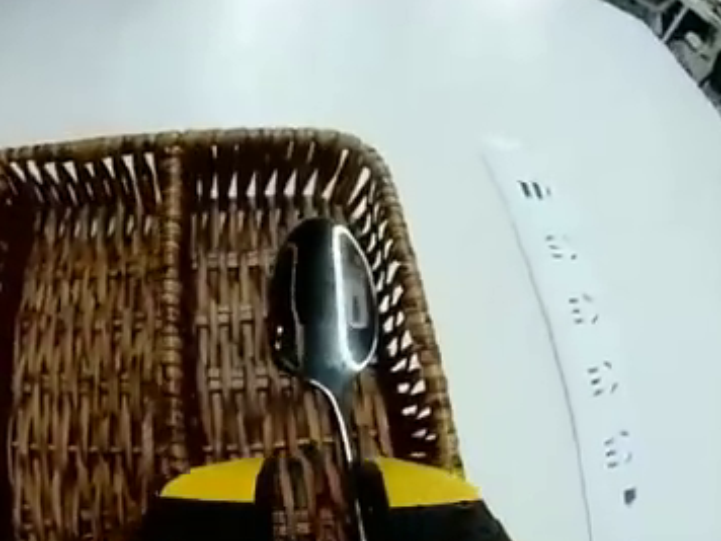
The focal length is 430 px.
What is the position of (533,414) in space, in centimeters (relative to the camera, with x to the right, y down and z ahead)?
(8.8, 7.0, 19.3)

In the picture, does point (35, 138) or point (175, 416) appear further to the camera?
point (35, 138)

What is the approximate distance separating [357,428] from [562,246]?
17.4cm

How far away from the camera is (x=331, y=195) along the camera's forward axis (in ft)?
0.64

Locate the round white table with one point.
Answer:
(248, 9)

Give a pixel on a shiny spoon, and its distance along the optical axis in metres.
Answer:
[325, 302], 0.150 metres

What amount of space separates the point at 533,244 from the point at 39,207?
10.58 inches

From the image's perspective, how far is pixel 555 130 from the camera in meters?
0.31

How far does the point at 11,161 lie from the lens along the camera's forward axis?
134 mm

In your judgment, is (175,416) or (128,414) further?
(128,414)

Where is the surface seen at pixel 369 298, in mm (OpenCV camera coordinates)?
(3, 10, 155)

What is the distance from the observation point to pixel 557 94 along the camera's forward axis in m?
0.34

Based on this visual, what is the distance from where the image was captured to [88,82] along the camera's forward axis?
22.4 cm

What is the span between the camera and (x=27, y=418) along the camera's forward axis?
0.408ft

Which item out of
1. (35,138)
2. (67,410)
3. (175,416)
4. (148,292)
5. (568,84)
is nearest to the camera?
(175,416)

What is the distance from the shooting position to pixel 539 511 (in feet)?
0.56

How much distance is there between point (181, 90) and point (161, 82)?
0.02 metres

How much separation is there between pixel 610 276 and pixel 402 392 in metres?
0.18

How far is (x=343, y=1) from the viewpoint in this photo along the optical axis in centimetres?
33.0
